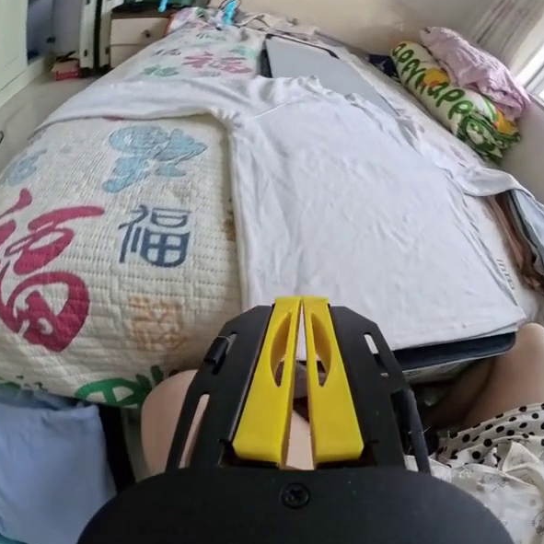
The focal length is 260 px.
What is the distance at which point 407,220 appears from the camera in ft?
2.00

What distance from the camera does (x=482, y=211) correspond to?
0.93 meters

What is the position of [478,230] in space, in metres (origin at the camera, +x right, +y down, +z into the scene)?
(0.721, -0.164, 0.724)

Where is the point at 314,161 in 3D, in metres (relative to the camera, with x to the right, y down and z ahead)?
(0.103, -0.285, 0.628)

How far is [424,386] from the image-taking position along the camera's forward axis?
94.1 centimetres

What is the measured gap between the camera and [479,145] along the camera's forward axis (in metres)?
1.73

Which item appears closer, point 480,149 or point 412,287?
point 412,287

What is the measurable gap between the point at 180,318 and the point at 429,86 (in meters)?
2.71

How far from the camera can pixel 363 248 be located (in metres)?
0.51

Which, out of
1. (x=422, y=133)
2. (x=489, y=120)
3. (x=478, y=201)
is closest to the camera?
(x=478, y=201)

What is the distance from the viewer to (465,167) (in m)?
1.21

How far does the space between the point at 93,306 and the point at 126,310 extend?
55 millimetres

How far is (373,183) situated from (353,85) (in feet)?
3.52

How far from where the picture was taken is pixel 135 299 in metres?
0.37

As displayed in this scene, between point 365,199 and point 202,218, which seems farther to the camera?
point 365,199

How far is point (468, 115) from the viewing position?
4.984 feet

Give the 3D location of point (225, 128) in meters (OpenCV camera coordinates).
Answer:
(-0.135, -0.397, 0.658)

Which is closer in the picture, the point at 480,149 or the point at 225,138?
the point at 225,138

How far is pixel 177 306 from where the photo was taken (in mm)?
386

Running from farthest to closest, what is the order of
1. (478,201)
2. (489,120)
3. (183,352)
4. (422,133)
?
(489,120)
(422,133)
(478,201)
(183,352)

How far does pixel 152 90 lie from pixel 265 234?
0.72m

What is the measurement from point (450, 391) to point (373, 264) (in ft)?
2.59

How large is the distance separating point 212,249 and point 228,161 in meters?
0.27
